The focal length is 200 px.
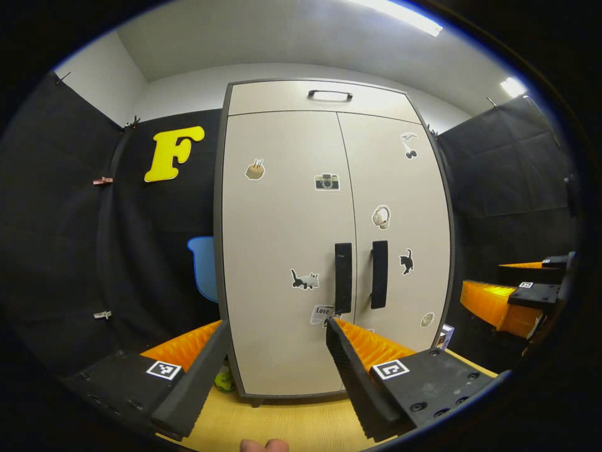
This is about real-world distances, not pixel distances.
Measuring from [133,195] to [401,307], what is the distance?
1.07 metres

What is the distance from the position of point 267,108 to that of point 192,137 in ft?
1.90

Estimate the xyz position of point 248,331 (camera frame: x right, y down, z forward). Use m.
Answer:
(-0.101, 0.243, 0.346)

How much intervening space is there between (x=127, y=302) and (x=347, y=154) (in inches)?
42.26

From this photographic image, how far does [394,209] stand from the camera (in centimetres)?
38.1

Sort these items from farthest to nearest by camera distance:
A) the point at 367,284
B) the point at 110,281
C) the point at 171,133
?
1. the point at 171,133
2. the point at 110,281
3. the point at 367,284

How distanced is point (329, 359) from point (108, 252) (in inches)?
38.86

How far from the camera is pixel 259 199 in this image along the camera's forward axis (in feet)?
1.21

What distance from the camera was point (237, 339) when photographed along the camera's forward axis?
0.34 metres

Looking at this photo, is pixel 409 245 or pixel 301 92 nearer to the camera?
pixel 409 245

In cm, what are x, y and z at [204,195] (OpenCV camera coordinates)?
(-38.4, -14.2, 73.3)

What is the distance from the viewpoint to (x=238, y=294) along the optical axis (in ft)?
1.15

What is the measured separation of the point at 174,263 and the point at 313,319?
24.92 inches

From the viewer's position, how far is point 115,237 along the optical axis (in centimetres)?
62.1

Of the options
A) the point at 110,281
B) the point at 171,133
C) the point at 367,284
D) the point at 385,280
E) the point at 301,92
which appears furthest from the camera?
the point at 171,133

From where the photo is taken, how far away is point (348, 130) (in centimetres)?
40.0

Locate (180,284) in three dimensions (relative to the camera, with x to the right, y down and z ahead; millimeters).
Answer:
(-484, 272, 682)

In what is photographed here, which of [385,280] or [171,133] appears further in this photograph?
[171,133]

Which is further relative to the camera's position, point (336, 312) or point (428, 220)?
point (428, 220)

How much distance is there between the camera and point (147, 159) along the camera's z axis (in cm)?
69.5

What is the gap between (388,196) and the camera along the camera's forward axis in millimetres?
385

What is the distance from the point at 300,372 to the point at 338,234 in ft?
1.21

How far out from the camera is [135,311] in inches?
24.08
